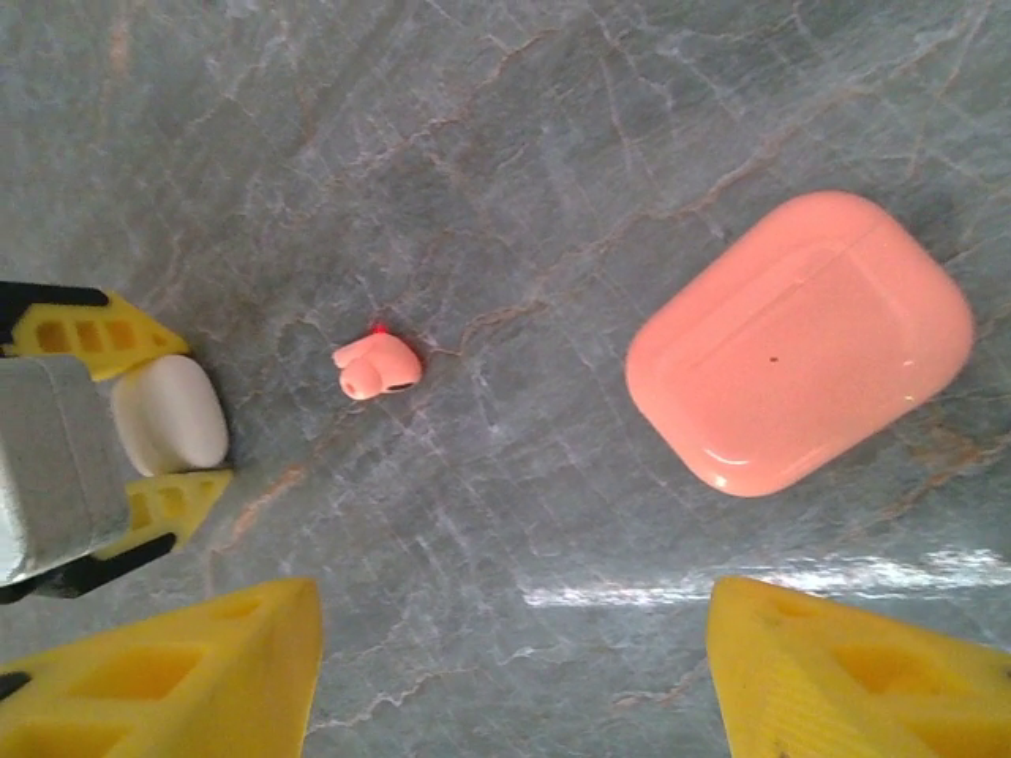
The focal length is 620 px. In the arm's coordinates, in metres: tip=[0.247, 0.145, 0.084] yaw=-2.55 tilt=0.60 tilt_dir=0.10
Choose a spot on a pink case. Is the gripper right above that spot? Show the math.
Pink case: at (796, 340)
Where the gripper would land: (658, 473)
Offset right in the picture ≈ 0.030 m
Offset up in the picture ≈ 0.037 m
Picture right, in the arm's axes = (cos(yaw), sin(yaw)) = (cos(-2.55), sin(-2.55)) = (-0.830, -0.558)
Picture up, in the arm's axes = (-sin(yaw), cos(yaw)) = (0.558, -0.830)
Move = offset right · picture right + offset up · picture up = 0.030 · (-0.830, -0.558) + 0.037 · (0.558, -0.830) = (-0.004, -0.047) m
Goal = tip + move = (0.247, 0.145) + (-0.004, -0.047) = (0.243, 0.098) m
Distance to move = √((-0.004)² + (-0.047)²) = 0.047 m
Lined up (within 0.02 m)? 0.047 ≥ 0.02, so no
